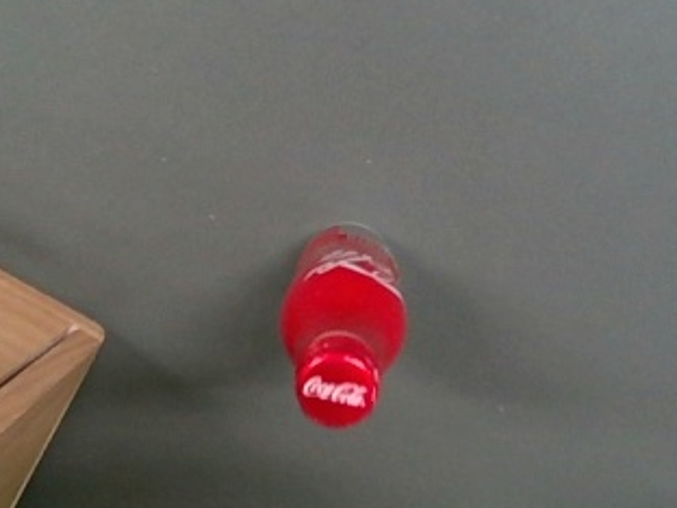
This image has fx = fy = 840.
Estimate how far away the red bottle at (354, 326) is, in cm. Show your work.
Physical span ≈ 4.9 cm
Endpoints: (280, 326), (404, 326)
Span in the image = 404 − 280 = 124 px
Distance from the camera = focal length × physical span ÷ span in the image = 840 × 4.9 ÷ 124 = 33.2 cm
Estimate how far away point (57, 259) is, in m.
0.45
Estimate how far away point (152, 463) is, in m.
0.47
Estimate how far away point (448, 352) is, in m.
0.46
